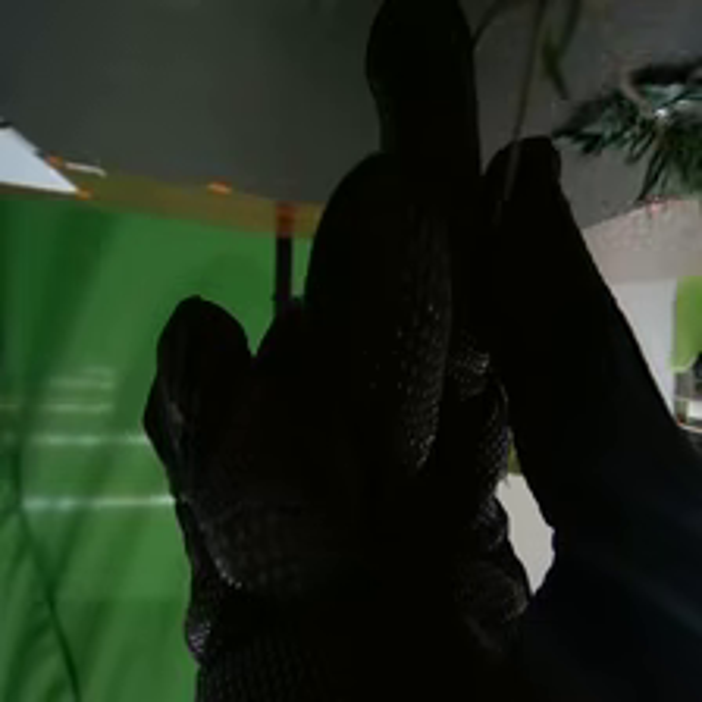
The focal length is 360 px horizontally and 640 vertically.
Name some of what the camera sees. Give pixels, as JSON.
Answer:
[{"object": "thin green stem", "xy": [528, 86]}, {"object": "needle-leaved green branch", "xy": [647, 130]}]

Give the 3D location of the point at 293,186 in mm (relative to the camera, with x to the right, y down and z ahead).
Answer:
(-47, -70, 271)

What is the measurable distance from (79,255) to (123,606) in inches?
26.28

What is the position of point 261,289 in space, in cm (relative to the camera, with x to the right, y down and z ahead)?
(-33.8, -12.0, 129.1)

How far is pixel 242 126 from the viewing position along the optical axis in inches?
8.26

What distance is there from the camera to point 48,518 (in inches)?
43.78

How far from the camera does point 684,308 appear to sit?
5.965 ft

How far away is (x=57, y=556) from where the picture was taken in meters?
1.122

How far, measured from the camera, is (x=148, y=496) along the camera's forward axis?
3.933 feet

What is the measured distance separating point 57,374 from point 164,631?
0.590 meters

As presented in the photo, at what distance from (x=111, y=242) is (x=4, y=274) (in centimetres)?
28.7

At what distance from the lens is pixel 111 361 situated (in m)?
1.158

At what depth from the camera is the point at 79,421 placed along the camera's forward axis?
3.721 feet

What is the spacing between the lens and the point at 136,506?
3.897 feet

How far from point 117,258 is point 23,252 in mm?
251
